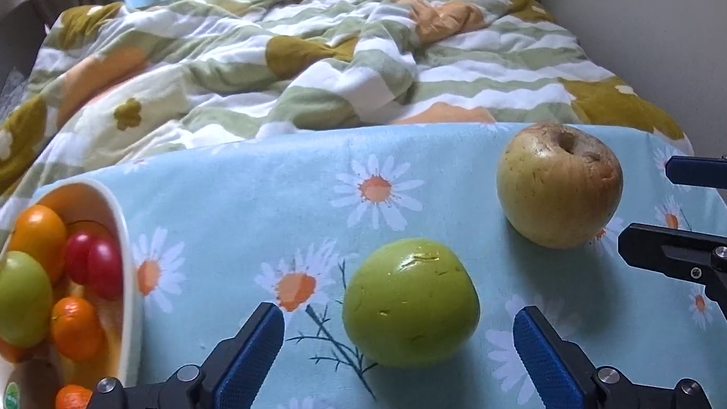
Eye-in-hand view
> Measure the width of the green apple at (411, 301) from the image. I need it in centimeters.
It measures about 5.3 centimeters.
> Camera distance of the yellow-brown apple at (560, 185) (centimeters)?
Roughly 13.5 centimeters from the viewpoint.
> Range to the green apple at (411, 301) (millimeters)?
Roughly 110 millimeters.
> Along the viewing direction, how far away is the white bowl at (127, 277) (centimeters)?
The white bowl at (127, 277) sits about 11.1 centimeters away.
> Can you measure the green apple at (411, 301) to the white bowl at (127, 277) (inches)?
The distance is about 5.3 inches.
